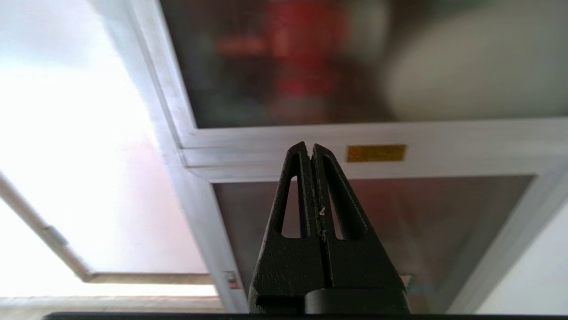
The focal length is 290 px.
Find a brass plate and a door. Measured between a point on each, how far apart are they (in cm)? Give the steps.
Brass plate: pixel (376, 153), depth ≈ 45.5 cm
Door: pixel (310, 66), depth ≈ 37.2 cm
Gap in the image plane ≈ 15.8 cm
Depth gap = 45.5 − 37.2 = 8.3 cm
Total distance = √(gap in the image plane² + depth gap²) = √(15.8² + 8.3²) = 17.8 cm
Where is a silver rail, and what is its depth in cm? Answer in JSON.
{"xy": [466, 150], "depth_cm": 44.6}
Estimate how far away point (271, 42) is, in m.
0.354
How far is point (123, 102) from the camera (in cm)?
67.4
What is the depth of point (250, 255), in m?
0.658
